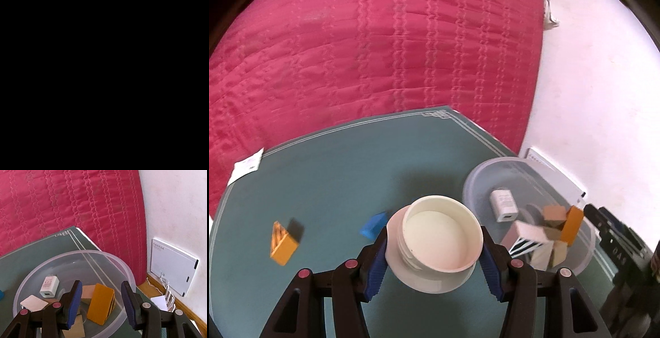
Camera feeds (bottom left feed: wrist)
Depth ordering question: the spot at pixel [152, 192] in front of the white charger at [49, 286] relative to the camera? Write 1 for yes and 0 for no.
0
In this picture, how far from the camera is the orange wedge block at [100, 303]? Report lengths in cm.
It's 14.7 cm away.
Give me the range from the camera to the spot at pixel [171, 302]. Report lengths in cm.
Roughly 73.7 cm from the viewpoint.
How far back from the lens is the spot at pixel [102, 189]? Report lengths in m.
The spot at pixel [102, 189] sits about 0.573 m away.
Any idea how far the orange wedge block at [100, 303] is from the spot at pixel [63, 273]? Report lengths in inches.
Around 5.5 in.
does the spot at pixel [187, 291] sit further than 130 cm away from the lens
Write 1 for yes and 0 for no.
0
